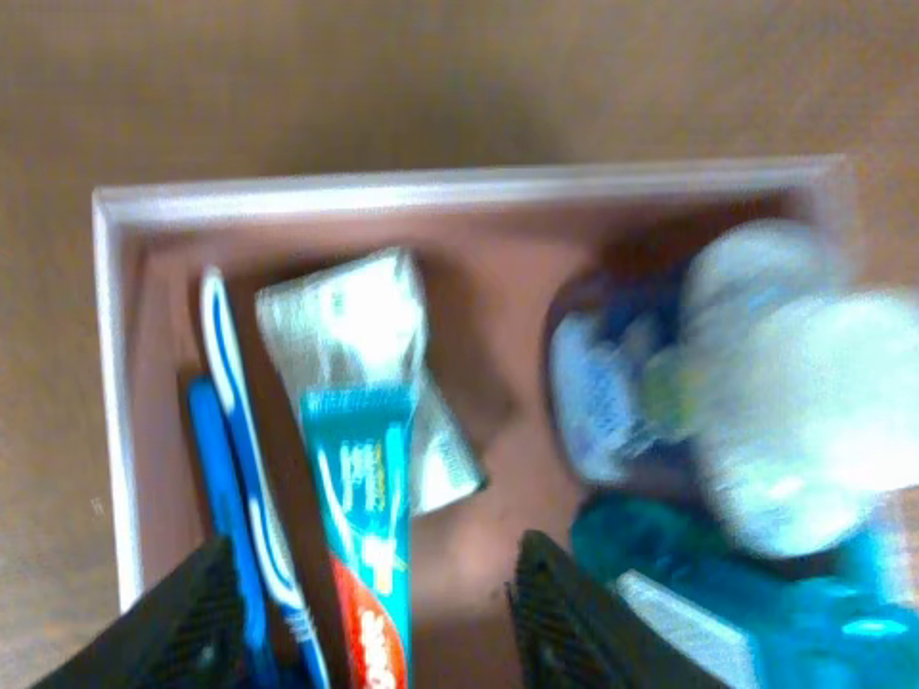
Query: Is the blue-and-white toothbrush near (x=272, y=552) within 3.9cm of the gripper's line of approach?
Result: no
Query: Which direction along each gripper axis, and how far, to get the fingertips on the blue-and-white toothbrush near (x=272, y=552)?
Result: left by 3.8cm; down by 8.8cm; forward by 9.2cm
